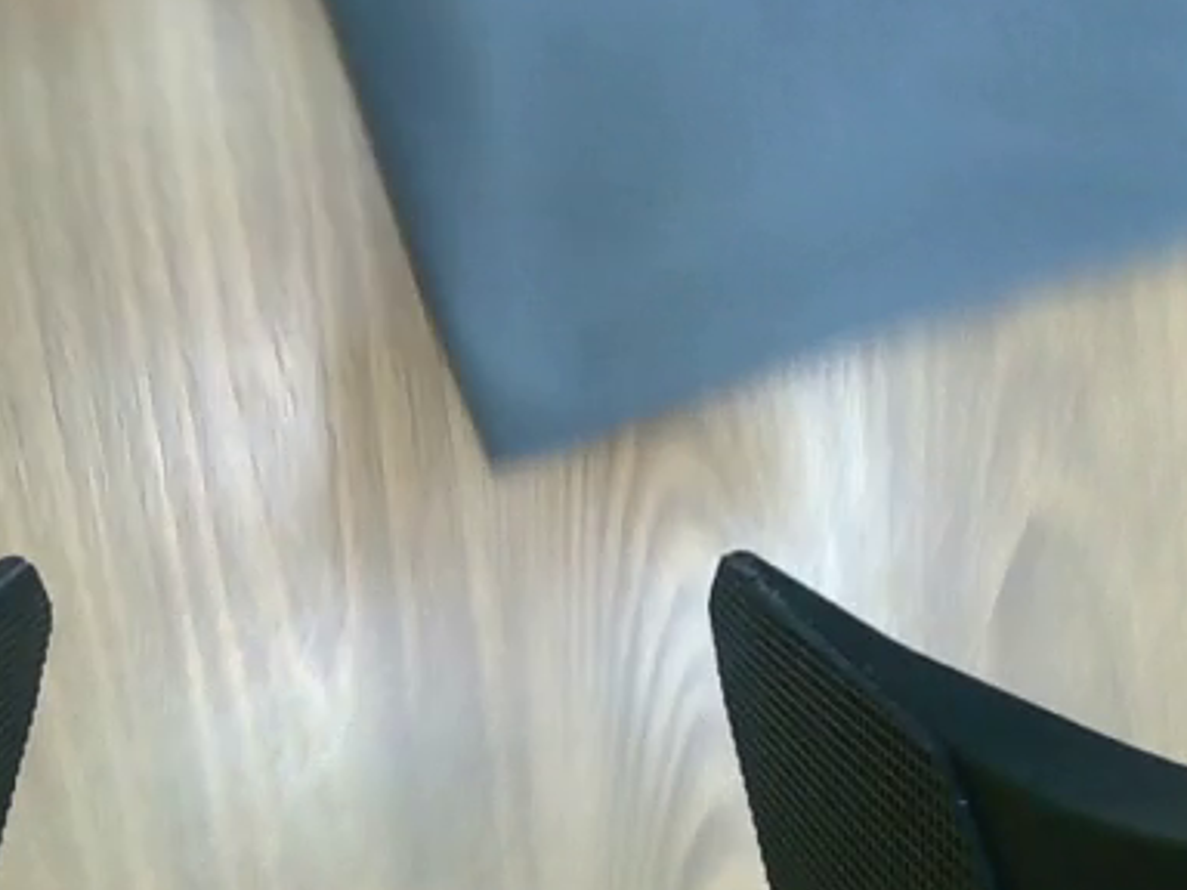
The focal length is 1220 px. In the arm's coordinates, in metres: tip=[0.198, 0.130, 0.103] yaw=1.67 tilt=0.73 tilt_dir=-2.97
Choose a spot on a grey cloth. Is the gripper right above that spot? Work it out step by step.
Grey cloth: at (786, 13)
Going straight down, the gripper lands at: (421, 456)
Offset right in the image ≈ 0.069 m
Offset up in the image ≈ 0.083 m
Image right, in the arm's axes = (cos(yaw), sin(yaw)) = (cos(1.67), sin(1.67)) = (-0.099, 0.995)
Image up, in the arm's axes = (-sin(yaw), cos(yaw)) = (-0.995, -0.099)
Move = offset right · image right + offset up · image up = 0.069 · (-0.099, 0.995) + 0.083 · (-0.995, -0.099) = (-0.089, 0.060) m
New position = tip + move = (0.198, 0.130) + (-0.089, 0.060) = (0.109, 0.190) m
Distance to move = √((-0.089)² + 0.060²) = 0.107 m
Lined up (within 0.02 m)? 0.107 ≥ 0.02, so no
